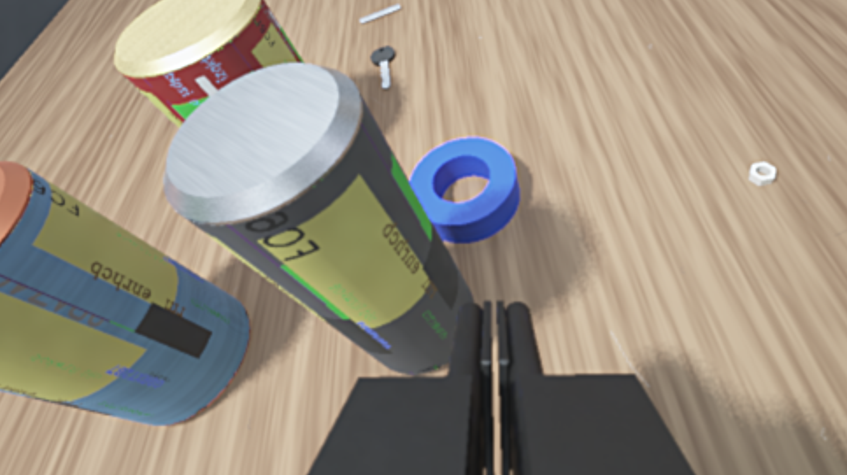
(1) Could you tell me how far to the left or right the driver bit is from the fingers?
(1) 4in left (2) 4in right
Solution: (1) 4in left
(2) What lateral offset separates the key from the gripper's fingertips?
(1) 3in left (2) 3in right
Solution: (1) 3in left
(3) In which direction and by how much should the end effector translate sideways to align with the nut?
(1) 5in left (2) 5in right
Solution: (2) 5in right
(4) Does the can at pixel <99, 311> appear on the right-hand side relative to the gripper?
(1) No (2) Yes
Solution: (1) No
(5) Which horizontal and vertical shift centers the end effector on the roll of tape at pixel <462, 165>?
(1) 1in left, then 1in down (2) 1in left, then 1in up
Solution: (2) 1in left, then 1in up
